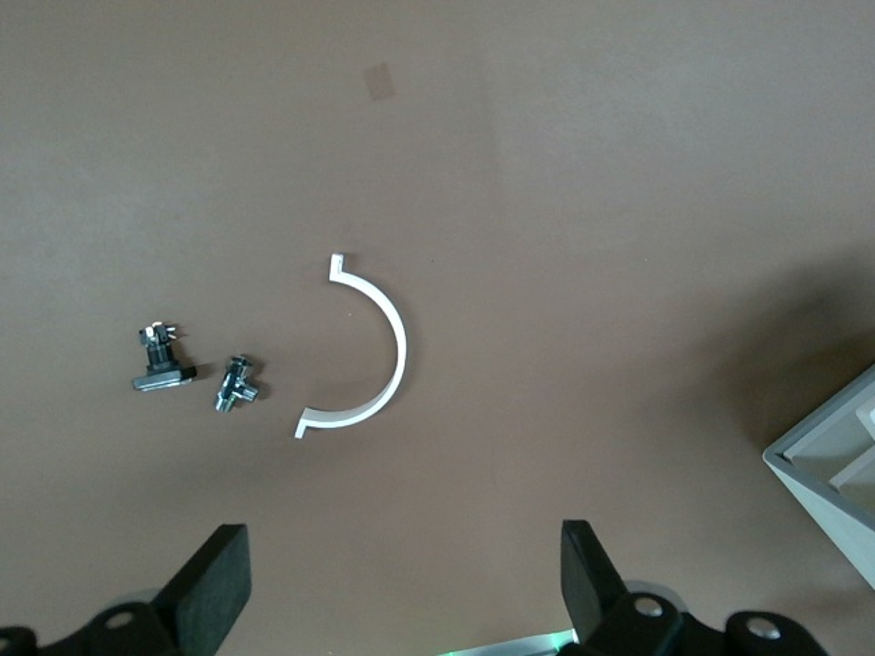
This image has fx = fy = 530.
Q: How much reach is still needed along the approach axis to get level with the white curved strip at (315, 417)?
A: 387 mm in the pointing direction.
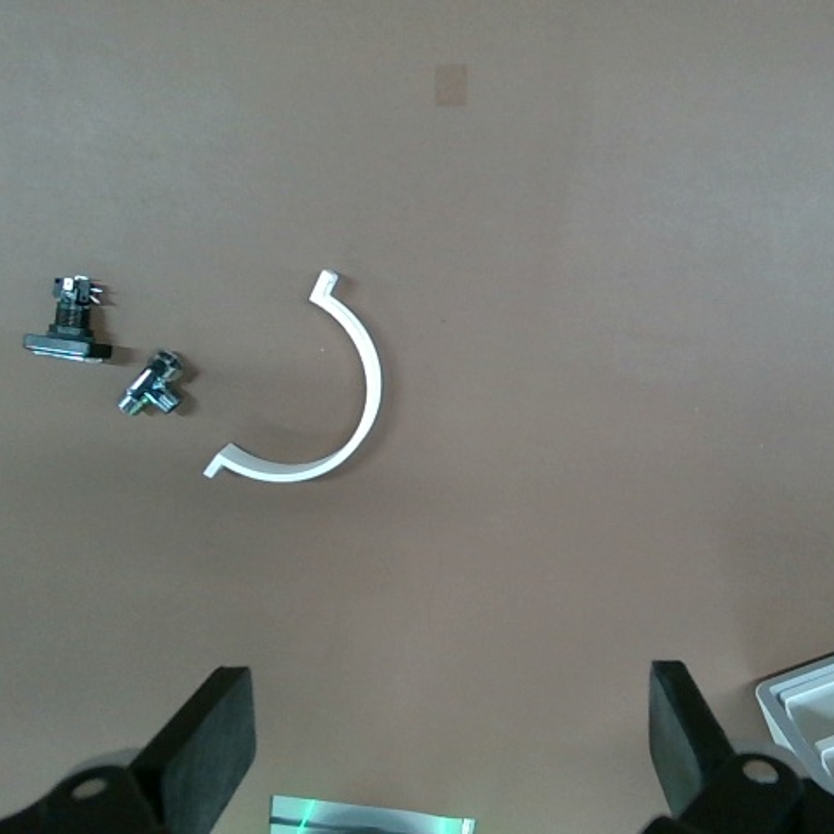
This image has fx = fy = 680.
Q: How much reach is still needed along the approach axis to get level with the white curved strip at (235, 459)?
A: 388 mm in the pointing direction.
